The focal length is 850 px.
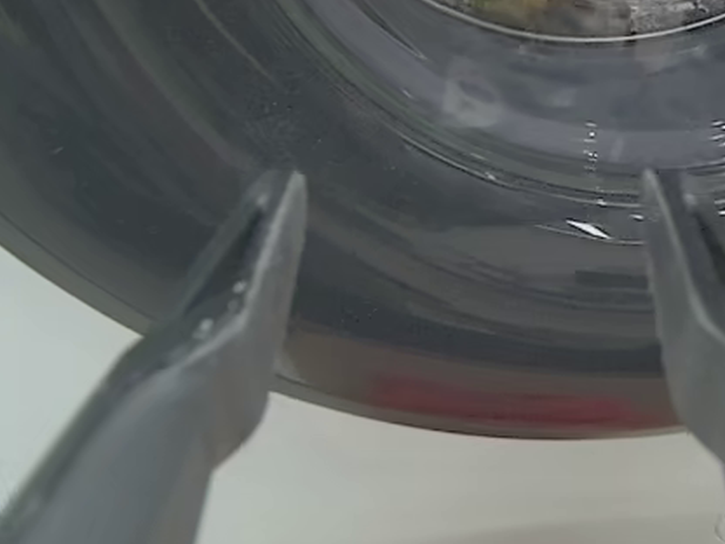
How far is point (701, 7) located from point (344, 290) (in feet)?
0.550

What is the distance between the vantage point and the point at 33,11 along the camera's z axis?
0.740 feet

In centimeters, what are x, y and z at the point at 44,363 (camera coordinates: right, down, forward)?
(-12.3, 3.5, 35.8)

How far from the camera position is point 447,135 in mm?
293

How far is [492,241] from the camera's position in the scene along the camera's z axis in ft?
0.990

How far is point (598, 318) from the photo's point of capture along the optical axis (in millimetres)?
315

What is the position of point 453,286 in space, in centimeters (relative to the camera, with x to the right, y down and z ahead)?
(3.3, 0.5, 30.4)

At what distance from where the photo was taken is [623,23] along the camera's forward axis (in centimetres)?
30.0

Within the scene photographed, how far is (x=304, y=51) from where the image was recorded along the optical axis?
26.7 centimetres

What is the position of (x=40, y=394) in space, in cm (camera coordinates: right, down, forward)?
(-13.0, 4.9, 37.4)

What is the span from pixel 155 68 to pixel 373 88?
7.1cm

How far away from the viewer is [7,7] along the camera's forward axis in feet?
0.733

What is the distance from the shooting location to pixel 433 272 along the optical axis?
0.989 feet

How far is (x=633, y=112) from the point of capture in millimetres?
305

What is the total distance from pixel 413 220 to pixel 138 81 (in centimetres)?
10.1
